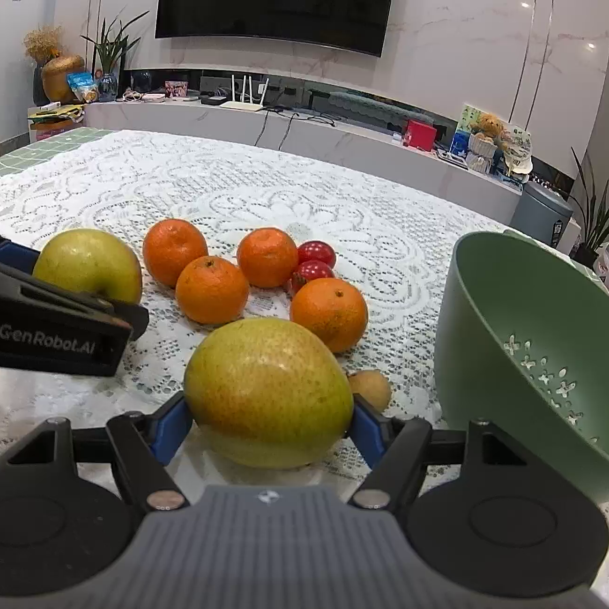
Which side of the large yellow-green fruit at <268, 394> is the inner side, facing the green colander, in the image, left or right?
right
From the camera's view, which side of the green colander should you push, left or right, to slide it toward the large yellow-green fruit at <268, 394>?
right
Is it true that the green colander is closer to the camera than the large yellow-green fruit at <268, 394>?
no
